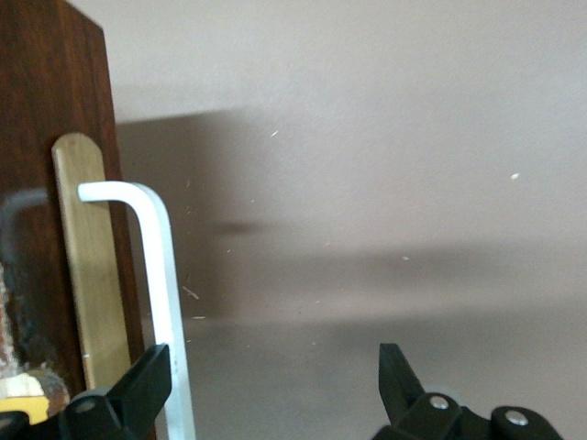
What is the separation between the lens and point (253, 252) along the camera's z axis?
292 mm

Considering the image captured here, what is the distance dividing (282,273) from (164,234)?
0.152 meters

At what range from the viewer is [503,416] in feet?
0.320

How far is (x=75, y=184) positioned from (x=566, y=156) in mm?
316

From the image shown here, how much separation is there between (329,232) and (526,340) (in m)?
0.179

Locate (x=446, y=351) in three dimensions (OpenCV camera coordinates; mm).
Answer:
(122, 104, 288)

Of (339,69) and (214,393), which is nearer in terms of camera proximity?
(339,69)

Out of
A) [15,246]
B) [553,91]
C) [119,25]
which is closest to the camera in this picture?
[15,246]

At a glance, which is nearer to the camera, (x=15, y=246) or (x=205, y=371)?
(x=15, y=246)

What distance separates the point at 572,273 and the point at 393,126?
17.9 cm

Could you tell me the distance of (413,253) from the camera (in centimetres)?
28.1

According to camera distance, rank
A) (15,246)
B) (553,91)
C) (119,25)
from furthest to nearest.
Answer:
(119,25)
(553,91)
(15,246)

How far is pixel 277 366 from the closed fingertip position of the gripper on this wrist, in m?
0.150

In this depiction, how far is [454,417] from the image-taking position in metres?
0.099

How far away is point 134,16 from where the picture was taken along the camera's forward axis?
28.0 cm

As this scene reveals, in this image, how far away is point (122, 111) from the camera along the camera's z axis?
0.288 meters

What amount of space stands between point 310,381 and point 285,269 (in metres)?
0.100

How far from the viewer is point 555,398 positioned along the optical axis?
0.932 feet

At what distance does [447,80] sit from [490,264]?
0.476ft

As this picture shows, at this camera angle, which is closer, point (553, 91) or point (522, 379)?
point (553, 91)

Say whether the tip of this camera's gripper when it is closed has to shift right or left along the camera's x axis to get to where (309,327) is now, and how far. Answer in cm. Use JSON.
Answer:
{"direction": "right", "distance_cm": 2.1}

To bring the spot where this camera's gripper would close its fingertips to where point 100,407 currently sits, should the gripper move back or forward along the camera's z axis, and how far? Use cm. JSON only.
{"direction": "back", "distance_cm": 5.9}

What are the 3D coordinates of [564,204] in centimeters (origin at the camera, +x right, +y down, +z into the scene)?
(20.2, -1.4, 26.6)

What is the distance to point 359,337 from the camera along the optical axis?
293mm

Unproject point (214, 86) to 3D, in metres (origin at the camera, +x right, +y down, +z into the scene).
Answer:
(-0.065, -0.109, 0.280)

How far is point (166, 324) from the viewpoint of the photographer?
0.500 ft

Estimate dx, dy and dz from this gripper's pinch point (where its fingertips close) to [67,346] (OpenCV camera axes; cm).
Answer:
(-8.0, -1.4, -2.5)
